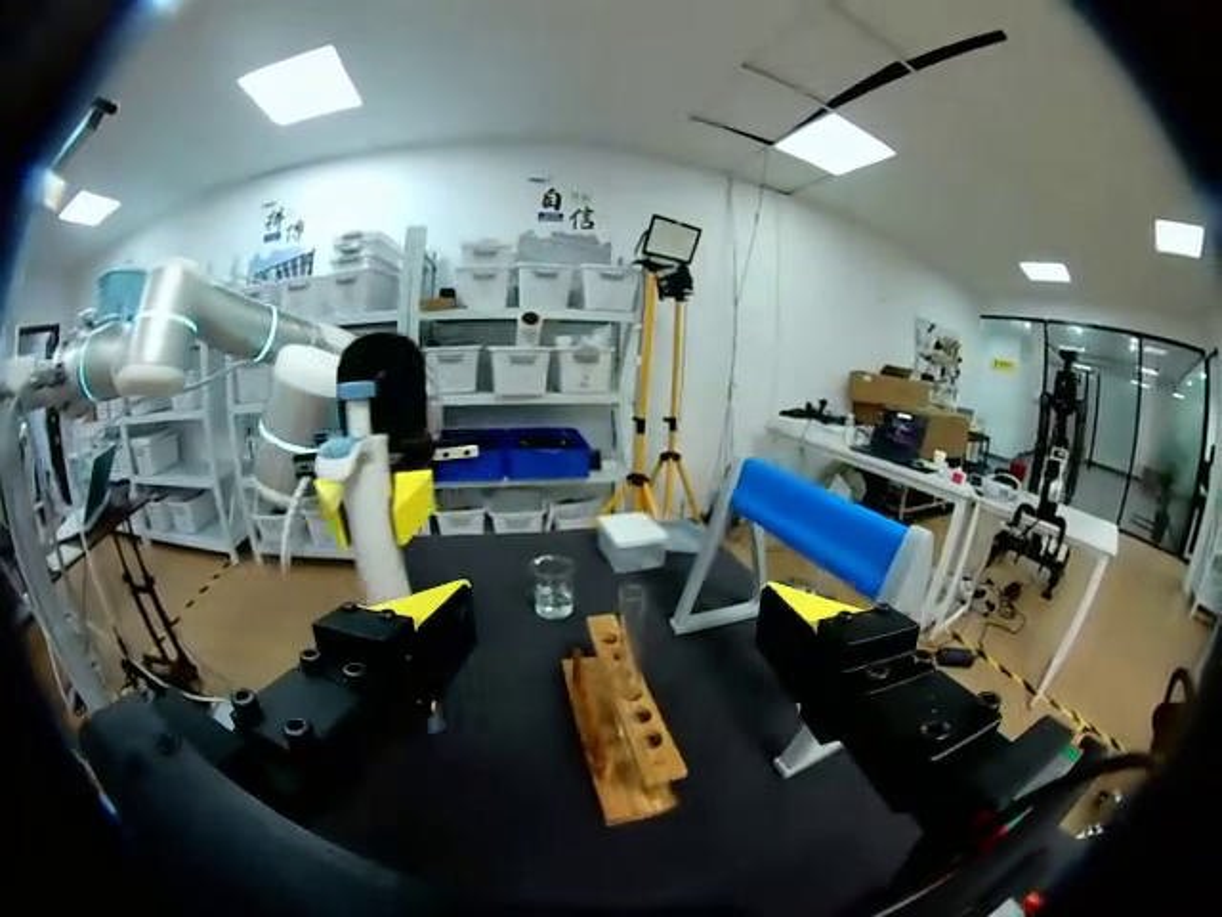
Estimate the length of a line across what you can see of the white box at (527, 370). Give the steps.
Real size ≈ 25.3 cm
Endpoints: (493, 370), (547, 370)
Apparent size = 547 − 493 = 54 px
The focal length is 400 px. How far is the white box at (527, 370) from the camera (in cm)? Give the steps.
Depth = focal length × real size / apparent size = 400 × 25.3 / 54 = 187.4 cm
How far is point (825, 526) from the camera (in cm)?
35.4
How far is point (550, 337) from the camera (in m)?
2.203
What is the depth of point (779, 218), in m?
2.641
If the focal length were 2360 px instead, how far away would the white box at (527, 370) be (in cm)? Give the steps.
Depth = focal length × real size / apparent size = 2360 × 25.3 / 54 = 1105.7 cm
